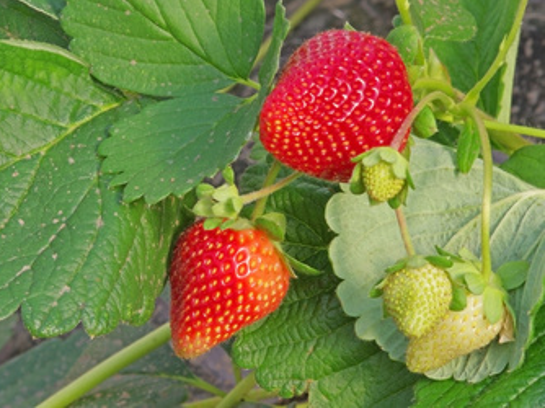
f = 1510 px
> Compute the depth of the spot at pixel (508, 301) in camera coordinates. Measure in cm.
34.1 centimeters
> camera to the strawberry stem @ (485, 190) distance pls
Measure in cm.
33.6 centimeters
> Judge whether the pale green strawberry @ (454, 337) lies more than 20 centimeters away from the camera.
Yes
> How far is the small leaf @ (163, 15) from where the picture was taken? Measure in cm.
36.8 centimeters
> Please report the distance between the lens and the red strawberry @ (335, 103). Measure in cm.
33.4 centimeters
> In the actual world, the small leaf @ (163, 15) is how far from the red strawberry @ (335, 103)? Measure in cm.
5.6 centimeters
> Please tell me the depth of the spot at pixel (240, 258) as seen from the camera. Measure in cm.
34.9 centimeters
